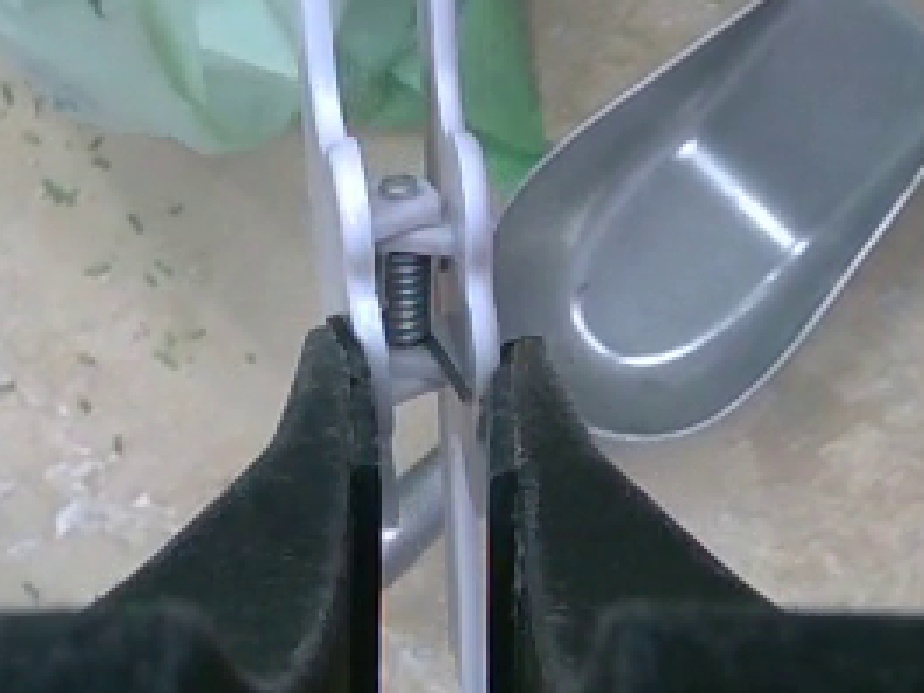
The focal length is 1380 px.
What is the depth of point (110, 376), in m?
0.43
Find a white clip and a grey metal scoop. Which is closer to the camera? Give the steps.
White clip: pixel (404, 250), depth ≈ 14.8 cm
Grey metal scoop: pixel (684, 239), depth ≈ 38.5 cm
Comparison: 14.8 < 38.5
Closer to the camera: white clip
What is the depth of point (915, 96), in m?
0.35
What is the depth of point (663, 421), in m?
0.35
